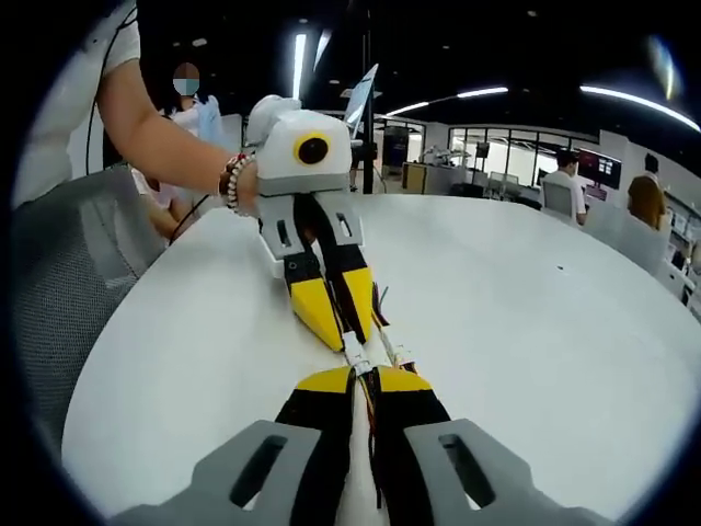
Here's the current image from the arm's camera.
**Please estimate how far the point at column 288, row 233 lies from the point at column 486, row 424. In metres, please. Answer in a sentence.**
The distance separating the point at column 288, row 233 and the point at column 486, row 424 is roughly 0.176 m.

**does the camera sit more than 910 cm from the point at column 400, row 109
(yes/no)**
No.

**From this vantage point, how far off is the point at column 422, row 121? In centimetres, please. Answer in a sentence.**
Relative to the camera, the point at column 422, row 121 sits at a depth of 521.0 cm.

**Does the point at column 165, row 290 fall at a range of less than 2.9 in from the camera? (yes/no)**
No.

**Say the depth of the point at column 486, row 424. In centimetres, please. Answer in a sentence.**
The distance from the camera to the point at column 486, row 424 is 8.7 cm.

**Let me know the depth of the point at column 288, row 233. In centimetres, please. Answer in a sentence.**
The camera is separated from the point at column 288, row 233 by 16.1 cm.

